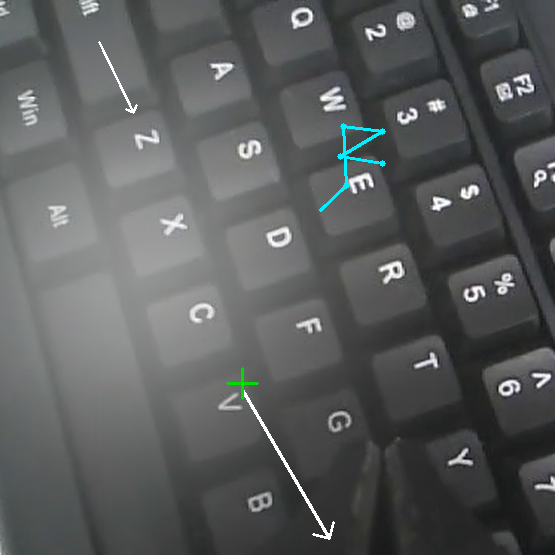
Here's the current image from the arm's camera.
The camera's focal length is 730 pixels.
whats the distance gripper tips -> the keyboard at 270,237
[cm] 6.1 cm
